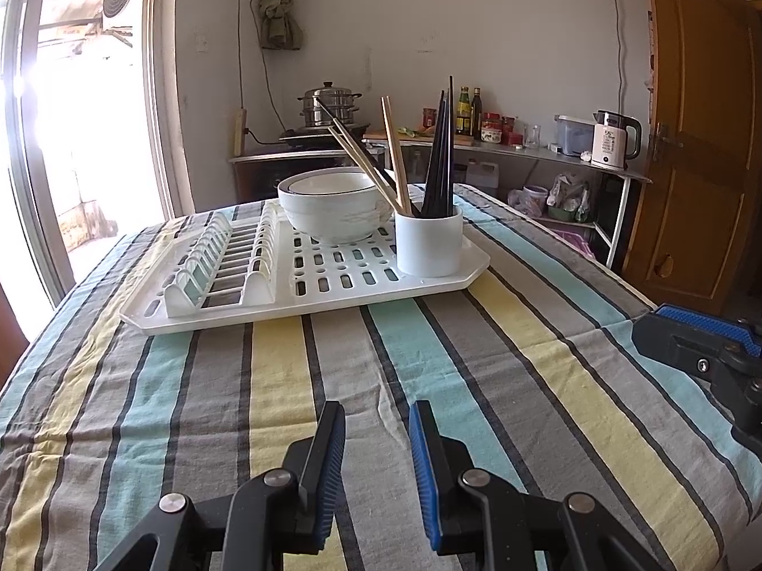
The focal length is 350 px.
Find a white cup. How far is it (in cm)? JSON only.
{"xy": [429, 244], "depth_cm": 32.0}
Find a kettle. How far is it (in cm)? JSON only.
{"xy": [610, 134], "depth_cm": 98.4}
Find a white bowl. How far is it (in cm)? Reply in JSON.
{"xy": [334, 206], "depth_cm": 36.5}
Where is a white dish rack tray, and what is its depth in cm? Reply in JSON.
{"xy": [224, 273], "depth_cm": 37.5}
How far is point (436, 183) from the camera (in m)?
0.344
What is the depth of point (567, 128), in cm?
121.3
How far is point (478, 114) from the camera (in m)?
1.429
